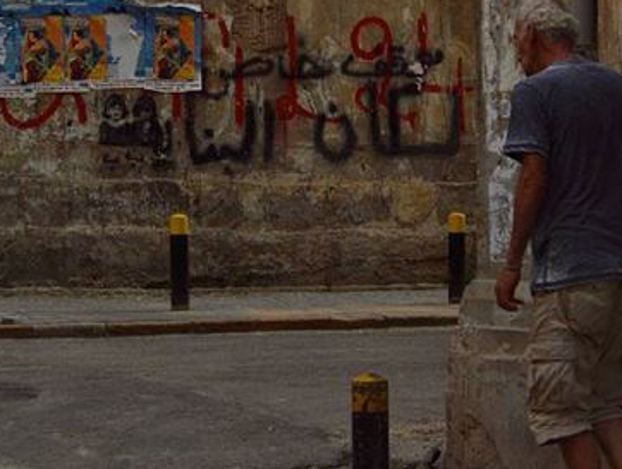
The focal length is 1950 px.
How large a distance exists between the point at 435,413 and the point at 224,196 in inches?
313

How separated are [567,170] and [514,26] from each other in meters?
1.86

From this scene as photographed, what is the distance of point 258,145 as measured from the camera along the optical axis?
1837cm

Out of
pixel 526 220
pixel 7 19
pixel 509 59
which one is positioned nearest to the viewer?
pixel 526 220

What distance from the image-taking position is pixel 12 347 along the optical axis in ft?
44.1

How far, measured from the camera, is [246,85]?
18.3m

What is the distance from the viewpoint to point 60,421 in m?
9.99

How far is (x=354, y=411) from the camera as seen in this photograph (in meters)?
7.20

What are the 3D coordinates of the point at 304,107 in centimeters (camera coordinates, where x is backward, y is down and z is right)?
(-1859, -121, -6)

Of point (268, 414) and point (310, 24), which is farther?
point (310, 24)

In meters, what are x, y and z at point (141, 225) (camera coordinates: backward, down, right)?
(-17.80, -0.08, -1.55)

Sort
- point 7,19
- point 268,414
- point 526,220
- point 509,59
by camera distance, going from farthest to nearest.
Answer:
point 7,19
point 268,414
point 509,59
point 526,220

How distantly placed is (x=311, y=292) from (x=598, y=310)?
11.7 metres

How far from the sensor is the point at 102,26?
57.3 feet

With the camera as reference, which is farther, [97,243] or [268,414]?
[97,243]

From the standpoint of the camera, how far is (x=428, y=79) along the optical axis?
19.2 metres

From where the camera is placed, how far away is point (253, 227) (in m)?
18.3

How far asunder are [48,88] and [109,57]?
63 cm

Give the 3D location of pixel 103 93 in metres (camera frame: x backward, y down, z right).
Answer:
(-17.55, -1.27, -1.87)

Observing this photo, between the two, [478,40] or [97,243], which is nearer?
[478,40]

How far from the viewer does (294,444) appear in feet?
31.1

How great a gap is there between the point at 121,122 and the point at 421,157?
318 cm

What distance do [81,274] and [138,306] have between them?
152 centimetres
